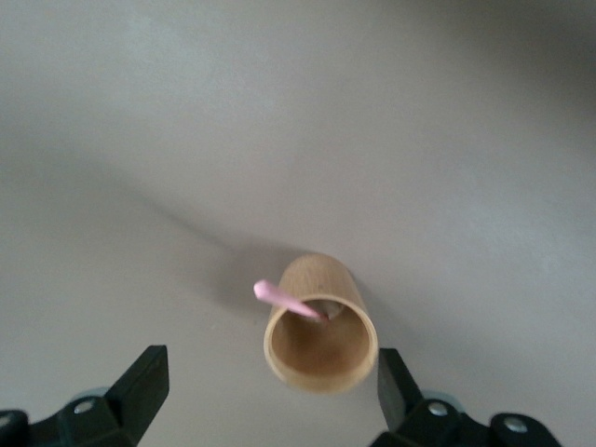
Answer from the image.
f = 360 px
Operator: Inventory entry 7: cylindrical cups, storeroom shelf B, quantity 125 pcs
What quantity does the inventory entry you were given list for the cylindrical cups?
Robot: The entry lists a quantity of 125 pcs.
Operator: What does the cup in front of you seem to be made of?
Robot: Wood or bamboo
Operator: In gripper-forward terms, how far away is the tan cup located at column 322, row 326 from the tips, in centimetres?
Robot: 19.6 centimetres
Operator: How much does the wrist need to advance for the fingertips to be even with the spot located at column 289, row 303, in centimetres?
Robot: 8.9 centimetres
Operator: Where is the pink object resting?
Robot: The pink object is in the cup, with one end sticking out over the rim.
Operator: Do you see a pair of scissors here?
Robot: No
